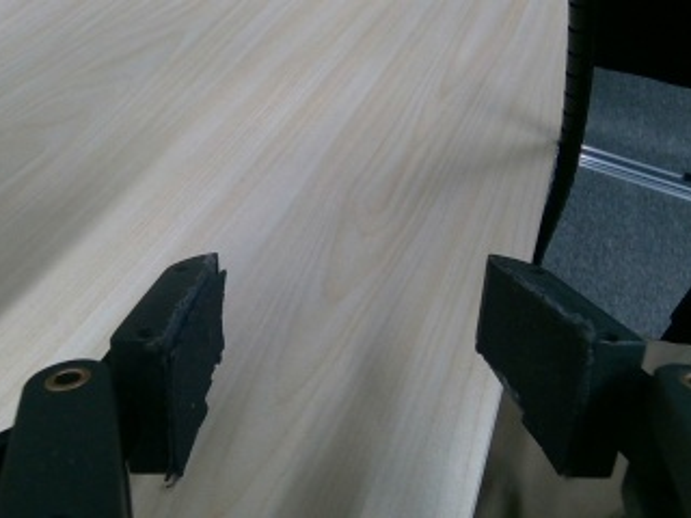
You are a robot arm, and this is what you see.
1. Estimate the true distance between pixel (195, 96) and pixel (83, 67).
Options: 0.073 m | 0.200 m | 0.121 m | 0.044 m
0.073 m
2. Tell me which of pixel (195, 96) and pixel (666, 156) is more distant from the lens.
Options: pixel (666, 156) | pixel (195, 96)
pixel (666, 156)
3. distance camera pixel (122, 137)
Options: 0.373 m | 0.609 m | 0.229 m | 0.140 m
0.229 m
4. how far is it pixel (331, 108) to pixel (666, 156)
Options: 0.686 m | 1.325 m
1.325 m
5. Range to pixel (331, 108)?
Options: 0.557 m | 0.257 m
0.257 m
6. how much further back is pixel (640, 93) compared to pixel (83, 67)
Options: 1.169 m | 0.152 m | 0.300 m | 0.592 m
1.169 m
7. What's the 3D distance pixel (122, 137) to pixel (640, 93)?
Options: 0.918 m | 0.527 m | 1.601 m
1.601 m
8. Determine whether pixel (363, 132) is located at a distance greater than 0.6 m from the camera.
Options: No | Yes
No
